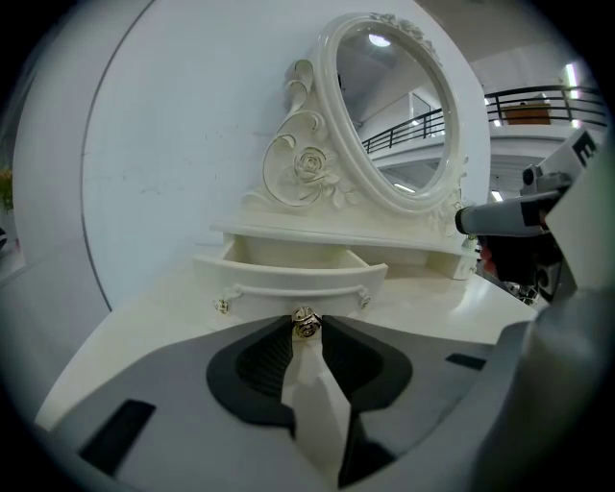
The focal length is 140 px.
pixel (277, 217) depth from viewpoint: 26.6cm
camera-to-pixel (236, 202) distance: 28.3cm
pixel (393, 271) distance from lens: 32.1cm
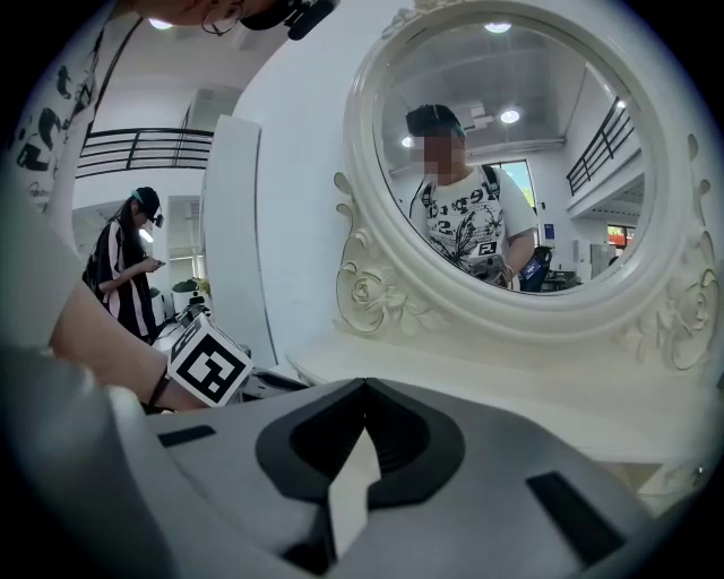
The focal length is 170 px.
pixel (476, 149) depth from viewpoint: 17.9cm
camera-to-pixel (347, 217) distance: 30.3cm
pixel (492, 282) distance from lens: 18.7cm
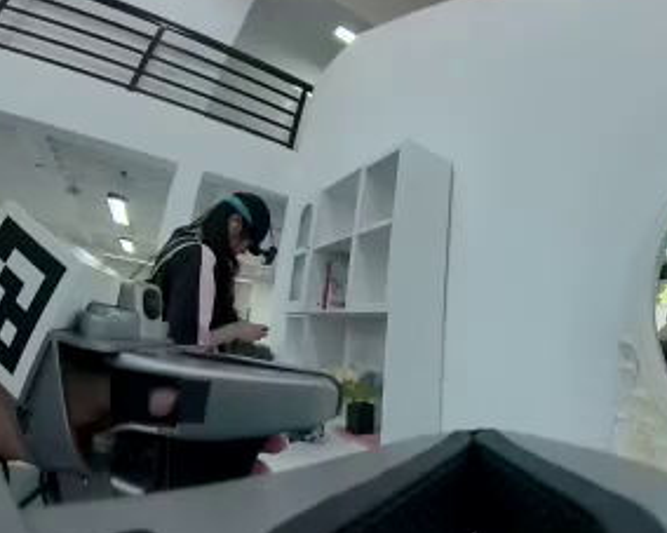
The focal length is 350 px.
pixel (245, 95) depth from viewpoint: 366.6cm
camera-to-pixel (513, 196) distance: 109.8cm
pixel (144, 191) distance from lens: 323.3cm
